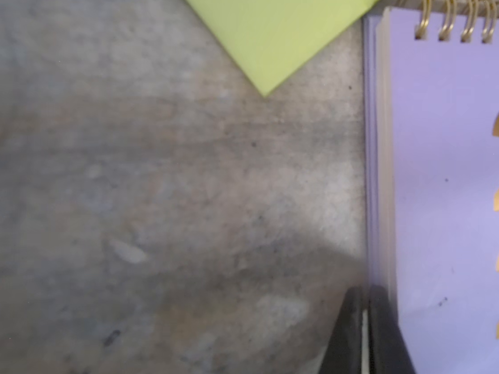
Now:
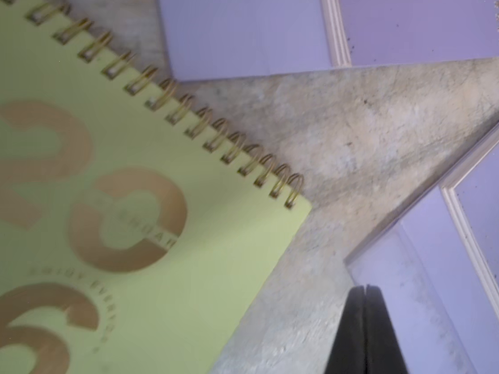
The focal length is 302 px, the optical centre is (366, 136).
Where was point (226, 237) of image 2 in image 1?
out of view
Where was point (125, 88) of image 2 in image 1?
out of view
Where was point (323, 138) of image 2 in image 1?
out of view
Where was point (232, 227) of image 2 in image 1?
out of view
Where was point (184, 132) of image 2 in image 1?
out of view
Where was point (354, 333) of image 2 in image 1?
on the gripper
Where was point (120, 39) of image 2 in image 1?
out of view
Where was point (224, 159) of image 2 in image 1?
out of view
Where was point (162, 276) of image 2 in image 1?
out of view
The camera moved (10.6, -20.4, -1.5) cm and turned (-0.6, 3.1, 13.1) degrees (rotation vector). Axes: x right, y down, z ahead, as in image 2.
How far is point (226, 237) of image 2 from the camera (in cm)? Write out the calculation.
Same point in image 1: out of view, so can't triangulate
Estimated depth ≈ 13.3 cm
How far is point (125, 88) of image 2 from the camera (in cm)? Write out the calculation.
Same point in image 1: out of view, so can't triangulate
Estimated depth ≈ 11.8 cm
